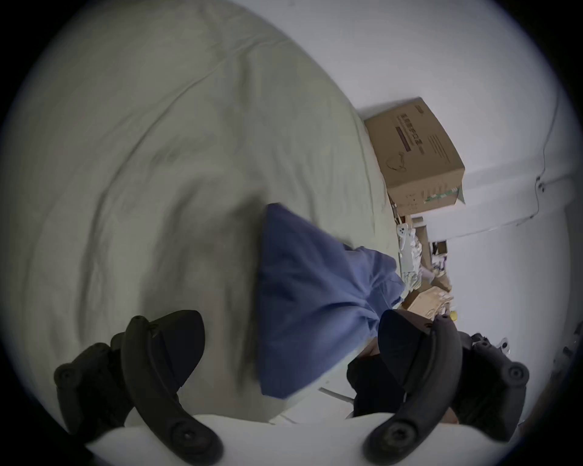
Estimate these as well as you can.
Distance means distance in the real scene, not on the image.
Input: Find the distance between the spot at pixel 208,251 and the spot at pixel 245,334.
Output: roughly 2.6 inches
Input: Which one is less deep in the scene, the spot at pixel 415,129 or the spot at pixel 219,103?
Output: the spot at pixel 219,103
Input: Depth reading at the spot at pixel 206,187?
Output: roughly 4.4 inches
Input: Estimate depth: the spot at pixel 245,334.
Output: roughly 4.4 inches
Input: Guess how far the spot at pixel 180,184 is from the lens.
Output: roughly 3.8 inches
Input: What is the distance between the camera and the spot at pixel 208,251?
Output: roughly 4.1 inches
